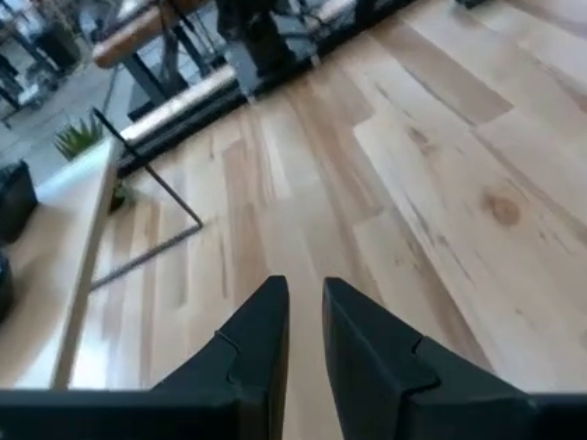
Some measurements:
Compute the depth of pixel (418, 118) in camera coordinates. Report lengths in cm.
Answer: 48.1 centimetres
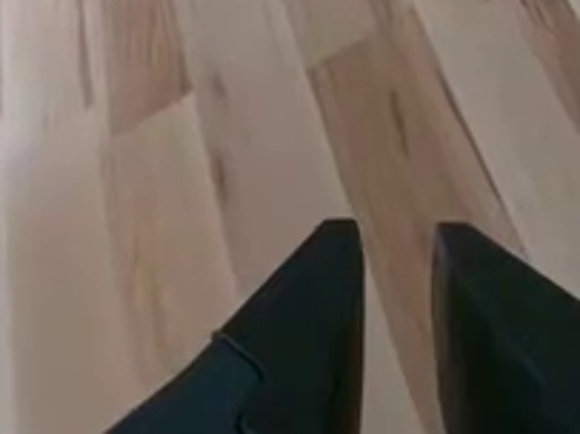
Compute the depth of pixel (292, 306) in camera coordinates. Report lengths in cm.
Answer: 8.3 centimetres
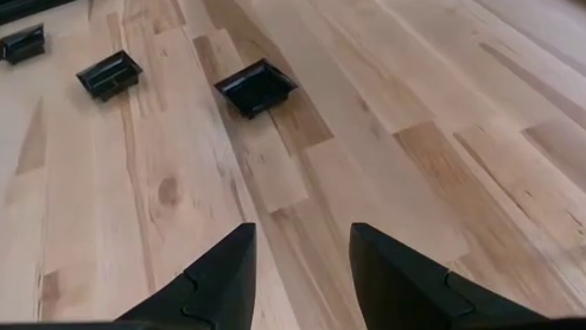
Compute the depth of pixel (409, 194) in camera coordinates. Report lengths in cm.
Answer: 29.8 centimetres
